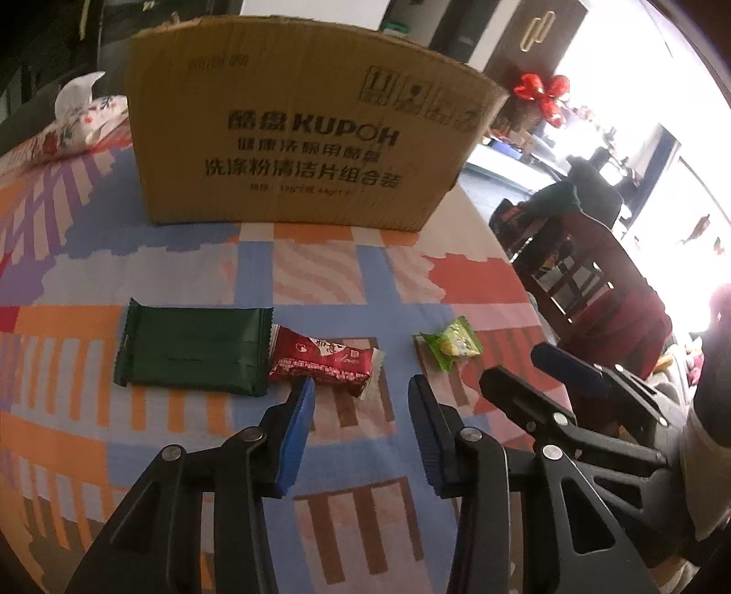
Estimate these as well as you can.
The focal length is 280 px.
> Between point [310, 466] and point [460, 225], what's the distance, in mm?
256 mm
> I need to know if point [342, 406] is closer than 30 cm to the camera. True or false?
true
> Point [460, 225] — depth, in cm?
27.1 cm
